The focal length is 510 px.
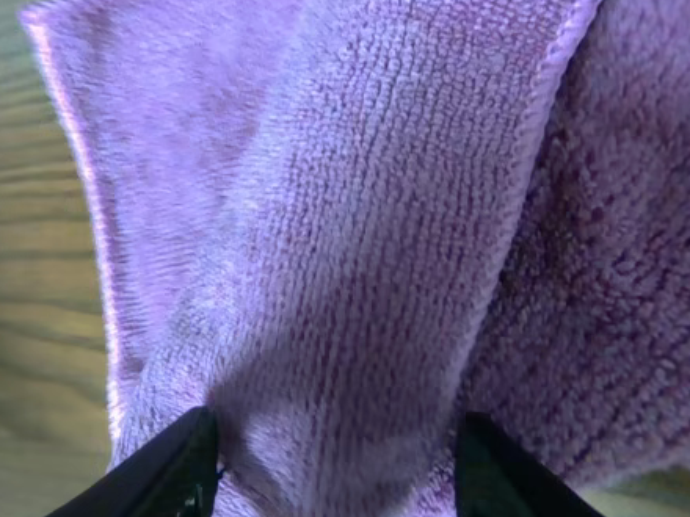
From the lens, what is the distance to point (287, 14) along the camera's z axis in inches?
4.86

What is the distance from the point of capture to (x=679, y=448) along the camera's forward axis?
0.097m

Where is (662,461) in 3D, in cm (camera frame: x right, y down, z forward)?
(6.2, 3.9, 9.8)

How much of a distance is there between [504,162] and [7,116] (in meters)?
0.169

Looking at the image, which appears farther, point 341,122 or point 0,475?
point 0,475

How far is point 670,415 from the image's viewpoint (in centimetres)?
9.7

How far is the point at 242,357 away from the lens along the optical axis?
0.344 feet

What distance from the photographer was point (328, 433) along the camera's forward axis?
0.097 m

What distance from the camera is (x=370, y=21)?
4.05 inches

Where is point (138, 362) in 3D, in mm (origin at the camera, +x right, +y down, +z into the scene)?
(-60, 30, 145)

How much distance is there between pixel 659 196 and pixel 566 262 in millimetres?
21

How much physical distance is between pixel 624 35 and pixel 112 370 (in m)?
0.154

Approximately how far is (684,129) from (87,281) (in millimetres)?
161

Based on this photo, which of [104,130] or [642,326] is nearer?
[642,326]

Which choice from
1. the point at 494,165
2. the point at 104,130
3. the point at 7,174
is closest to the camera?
the point at 494,165

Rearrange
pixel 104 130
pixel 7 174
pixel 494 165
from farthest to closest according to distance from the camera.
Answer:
pixel 7 174, pixel 104 130, pixel 494 165

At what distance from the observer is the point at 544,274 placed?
0.342ft

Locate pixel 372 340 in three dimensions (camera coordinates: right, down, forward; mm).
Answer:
(5, 16, 96)

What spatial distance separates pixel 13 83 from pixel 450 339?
0.170 metres

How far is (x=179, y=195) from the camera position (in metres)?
0.139

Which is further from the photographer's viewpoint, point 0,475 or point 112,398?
point 0,475

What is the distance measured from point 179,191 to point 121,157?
24mm

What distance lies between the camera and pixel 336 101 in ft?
0.343
